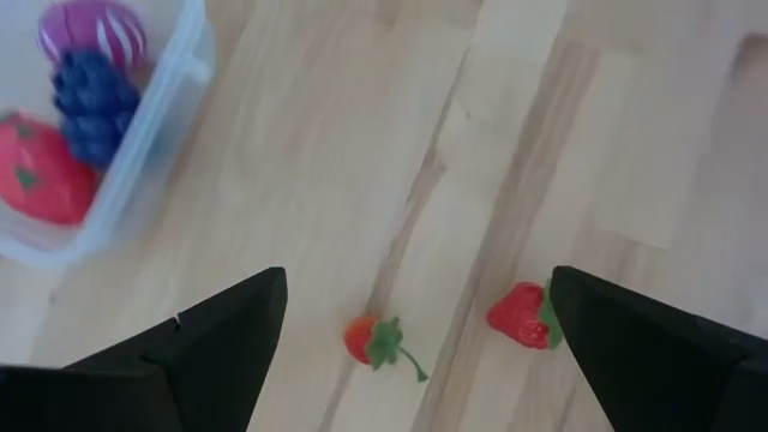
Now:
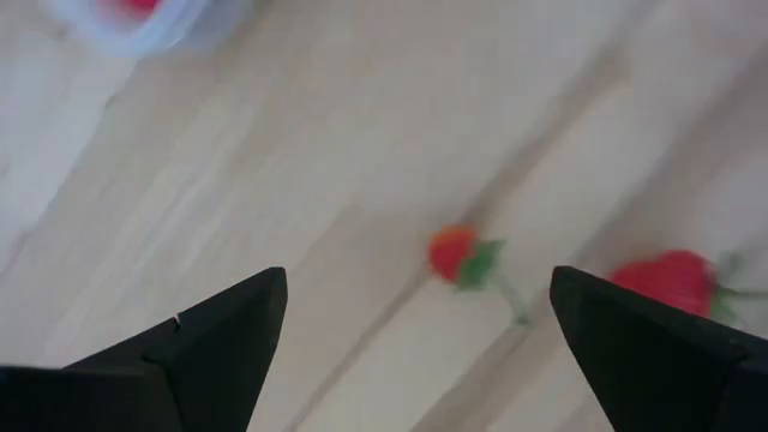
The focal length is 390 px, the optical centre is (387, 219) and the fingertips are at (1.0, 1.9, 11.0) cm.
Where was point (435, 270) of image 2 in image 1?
[353, 357]
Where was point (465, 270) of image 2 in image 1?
[374, 351]
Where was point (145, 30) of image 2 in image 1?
[77, 240]
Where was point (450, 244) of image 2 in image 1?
[359, 331]
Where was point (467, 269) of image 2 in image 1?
[377, 350]
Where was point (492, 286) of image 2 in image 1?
[401, 356]
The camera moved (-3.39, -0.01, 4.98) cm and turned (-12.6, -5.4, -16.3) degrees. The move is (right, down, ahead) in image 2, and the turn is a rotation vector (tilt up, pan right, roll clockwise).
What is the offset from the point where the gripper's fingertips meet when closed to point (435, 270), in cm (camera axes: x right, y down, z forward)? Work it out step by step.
In image 1: (353, 357)
Lens distortion: small
Corrected for the turn = (353, 357) rotated by (12.6, 5.4, 16.3) degrees = (367, 258)
Parallax in x = 367 − 435 = -68 px
Pixels from centre = 367 − 387 = -20 px
Depth = (focal length × move right − pixels from centre × move ahead) ÷ parallax = (390 × (-3.39) − (-20) × 4.98) ÷ (-68) = (-1322.1 − (-99.6)) ÷ (-68) = -1222.5 ÷ (-68) = 18.0 cm
Right of the camera = (x − centre x) × depth ÷ focal length = (435 − 387) × 18.0 ÷ 390 = 2.2 cm
Down from the camera = (y − centre y) × depth ÷ focal length = (270 − 219) × 18.0 ÷ 390 = 2.4 cm
Offset = (right, down, depth) − fingertips = (2.2, 2.4, 18.0) − (1.0, 1.9, 11.0) = (1.2, 0.5, 7.0) cm
If I closed now, would that point be between the fingertips? no
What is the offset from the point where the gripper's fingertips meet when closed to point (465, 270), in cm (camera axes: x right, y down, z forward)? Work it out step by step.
In image 1: (374, 351)
Lens distortion: small
Corrected for the turn = (374, 351) rotated by (12.6, 5.4, 16.3) degrees = (387, 258)
Parallax in x = 387 − 465 = -78 px
Pixels from centre = 387 − 387 = 0 px
Depth = (focal length × move right − pixels from centre × move ahead) ÷ parallax = (390 × (-3.39) − 0 × 4.98) ÷ (-78) = (-1322.1 − 0) ÷ (-78) = -1322.1 ÷ (-78) = 16.9 cm
Right of the camera = (x − centre x) × depth ÷ focal length = (465 − 387) × 16.9 ÷ 390 = 3.4 cm
Down from the camera = (y − centre y) × depth ÷ focal length = (270 − 219) × 16.9 ÷ 390 = 2.2 cm
Offset = (right, down, depth) − fingertips = (3.4, 2.2, 16.9) − (1.0, 1.9, 11.0) = (2.4, 0.3, 5.9) cm
If I closed now, would that point be between the fingertips? no
